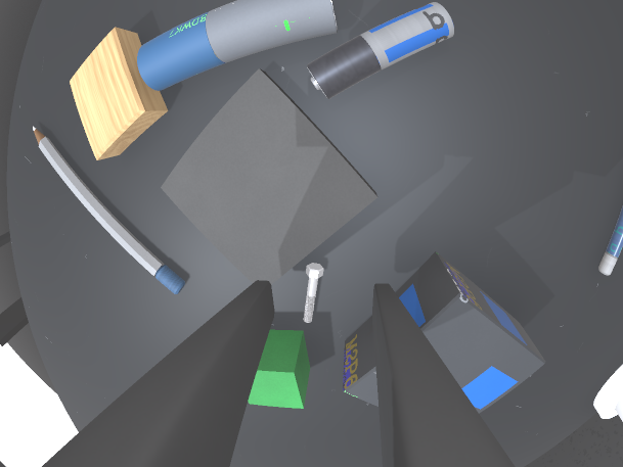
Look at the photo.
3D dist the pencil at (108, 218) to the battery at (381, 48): 5.5 inches
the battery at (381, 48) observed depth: 2.9 inches
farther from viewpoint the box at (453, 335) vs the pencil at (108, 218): the pencil
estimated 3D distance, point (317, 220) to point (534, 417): 9.6 inches
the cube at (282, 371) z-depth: 4.3 inches
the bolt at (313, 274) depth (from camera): 4.5 inches
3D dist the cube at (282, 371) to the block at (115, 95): 5.1 inches
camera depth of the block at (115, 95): 3.4 inches
